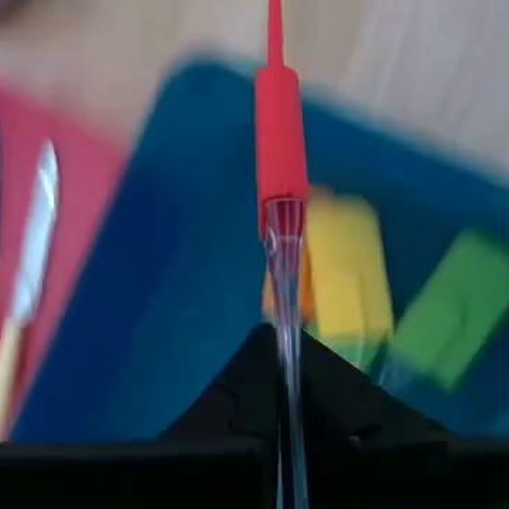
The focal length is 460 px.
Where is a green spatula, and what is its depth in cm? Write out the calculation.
Position in the image: (455, 306)
Edge pixels: (413, 374), (502, 245)
Apparent size = √((502 - 413)² + (374 - 245)²) = 157 px
Real size ≈ 6.6 cm
Distance from the camera = focal length × real size / apparent size = 460 × 6.6 / 157 = 19.3 cm
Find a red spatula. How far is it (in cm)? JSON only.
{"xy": [276, 126], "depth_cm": 9.8}
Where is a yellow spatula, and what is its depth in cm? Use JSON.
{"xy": [349, 269], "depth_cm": 18.8}
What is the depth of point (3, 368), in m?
0.274
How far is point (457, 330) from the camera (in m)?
0.192
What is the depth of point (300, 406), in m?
0.077
